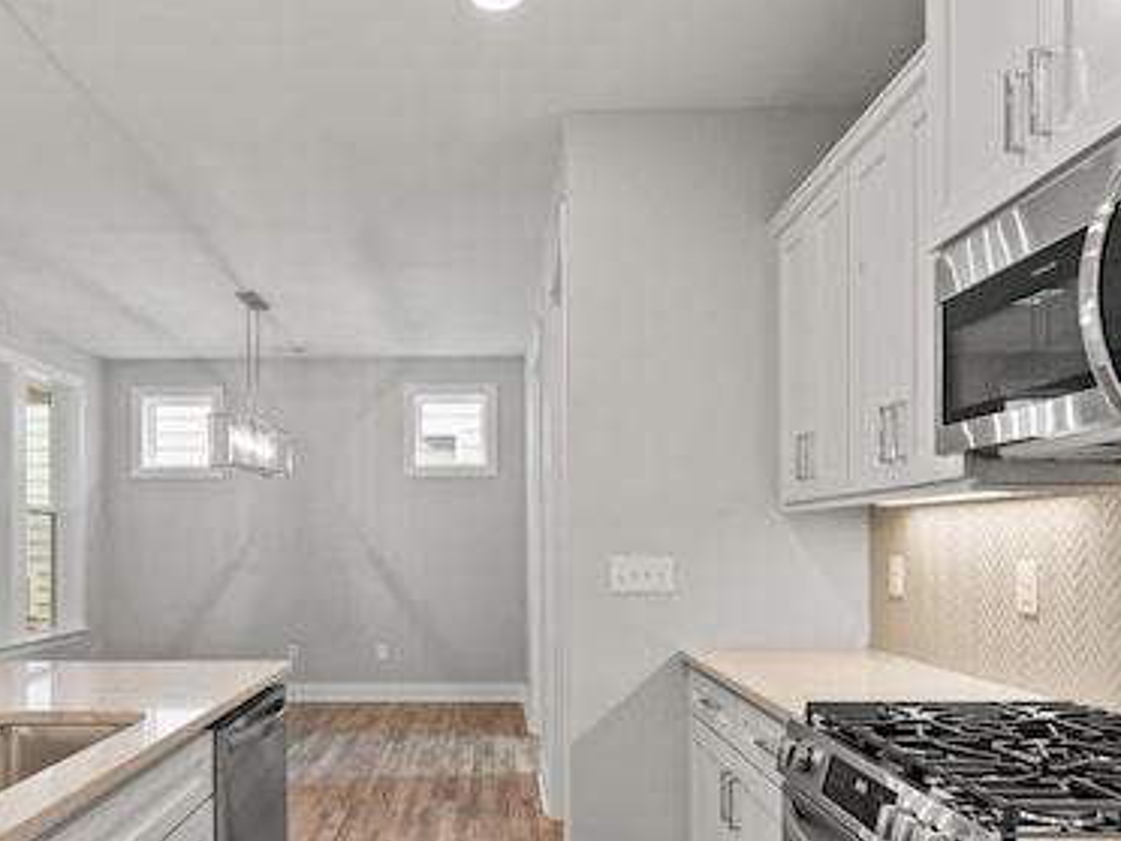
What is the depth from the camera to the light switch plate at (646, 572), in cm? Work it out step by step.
Edges: (608, 574), (675, 574)
True size parallel to the image plane ≈ 22.7 cm
Size in pixels = 675 − 608 = 67 px
Focal length ≈ 1050 px
Depth = focal length × true size / size in pixels = 1050 × 22.7 / 67 = 355.7 cm
